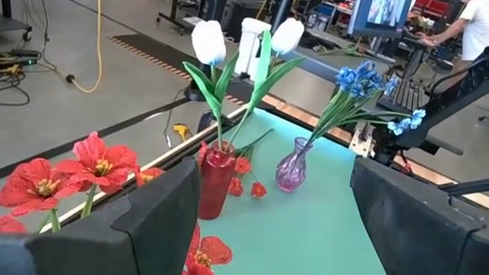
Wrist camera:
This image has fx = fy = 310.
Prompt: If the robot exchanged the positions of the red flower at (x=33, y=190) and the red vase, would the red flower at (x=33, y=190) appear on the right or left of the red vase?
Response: Right.

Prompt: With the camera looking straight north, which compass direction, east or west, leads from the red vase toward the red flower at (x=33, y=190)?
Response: West.

